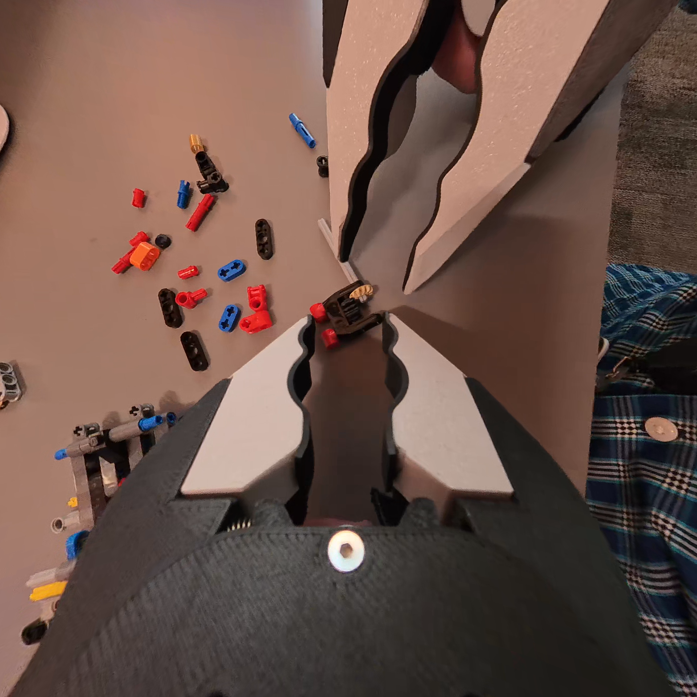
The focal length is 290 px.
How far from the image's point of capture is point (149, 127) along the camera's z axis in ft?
0.621

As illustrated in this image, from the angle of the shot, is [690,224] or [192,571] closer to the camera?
[192,571]

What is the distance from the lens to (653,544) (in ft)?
0.379

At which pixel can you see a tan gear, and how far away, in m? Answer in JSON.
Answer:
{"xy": [363, 291], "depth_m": 0.150}

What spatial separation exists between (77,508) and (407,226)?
0.729 ft

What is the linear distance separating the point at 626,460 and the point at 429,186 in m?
0.168

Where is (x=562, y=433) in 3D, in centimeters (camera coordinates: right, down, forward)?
(10.1, 4.0, 13.8)

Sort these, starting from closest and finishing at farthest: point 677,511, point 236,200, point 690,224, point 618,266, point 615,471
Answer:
point 677,511
point 615,471
point 236,200
point 618,266
point 690,224

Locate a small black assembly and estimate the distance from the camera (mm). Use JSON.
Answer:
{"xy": [345, 315], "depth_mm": 152}

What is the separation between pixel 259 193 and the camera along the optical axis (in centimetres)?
17.4

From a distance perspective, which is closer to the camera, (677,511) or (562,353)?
(677,511)

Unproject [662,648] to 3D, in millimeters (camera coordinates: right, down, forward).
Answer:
(122, 117, 114)

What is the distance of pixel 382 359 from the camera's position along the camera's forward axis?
0.152m

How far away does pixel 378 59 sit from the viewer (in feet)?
0.315

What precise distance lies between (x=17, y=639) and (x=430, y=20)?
314mm

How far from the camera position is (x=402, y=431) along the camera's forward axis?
0.075 meters

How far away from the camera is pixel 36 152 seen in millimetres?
194

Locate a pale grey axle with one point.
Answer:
(325, 230)

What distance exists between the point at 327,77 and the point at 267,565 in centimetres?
14.5

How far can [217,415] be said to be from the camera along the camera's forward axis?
80 mm
